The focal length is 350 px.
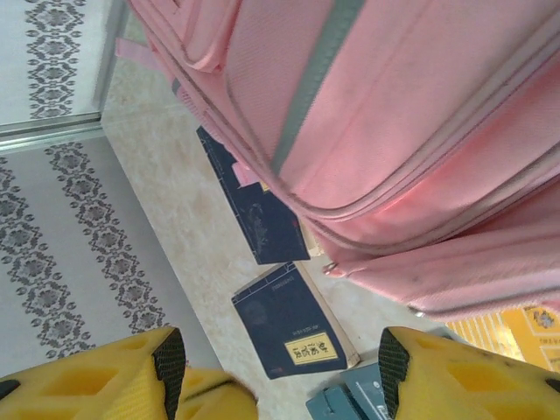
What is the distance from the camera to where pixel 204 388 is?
0.108 metres

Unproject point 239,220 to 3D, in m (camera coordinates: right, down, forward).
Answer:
(-0.050, 0.008, 0.423)

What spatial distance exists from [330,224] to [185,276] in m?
0.503

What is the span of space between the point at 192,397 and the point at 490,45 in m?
0.161

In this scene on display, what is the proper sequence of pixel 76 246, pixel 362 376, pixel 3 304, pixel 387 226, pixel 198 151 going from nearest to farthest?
pixel 387 226
pixel 362 376
pixel 198 151
pixel 3 304
pixel 76 246

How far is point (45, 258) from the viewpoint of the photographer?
620 millimetres

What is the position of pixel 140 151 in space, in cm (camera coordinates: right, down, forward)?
(-24.1, -10.7, 59.3)

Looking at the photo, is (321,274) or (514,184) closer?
(514,184)

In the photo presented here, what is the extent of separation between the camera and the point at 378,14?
0.462 ft

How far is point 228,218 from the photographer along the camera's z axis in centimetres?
46.0

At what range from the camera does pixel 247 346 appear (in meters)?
0.556

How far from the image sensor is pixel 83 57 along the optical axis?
558 millimetres

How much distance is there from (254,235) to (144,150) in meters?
0.293

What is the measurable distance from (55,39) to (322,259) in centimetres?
50.3

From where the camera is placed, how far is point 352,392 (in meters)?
0.378

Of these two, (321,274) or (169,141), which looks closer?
(321,274)

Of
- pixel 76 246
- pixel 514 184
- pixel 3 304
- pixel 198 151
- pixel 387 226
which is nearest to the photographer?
pixel 514 184

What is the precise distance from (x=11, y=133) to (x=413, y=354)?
79.1 centimetres

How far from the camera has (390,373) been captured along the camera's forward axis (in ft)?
0.281

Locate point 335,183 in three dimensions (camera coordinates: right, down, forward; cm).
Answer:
(2.9, -1.6, 18.3)

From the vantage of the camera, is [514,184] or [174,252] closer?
[514,184]

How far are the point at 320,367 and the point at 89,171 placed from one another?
60.0 cm

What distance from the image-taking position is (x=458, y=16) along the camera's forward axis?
0.419ft
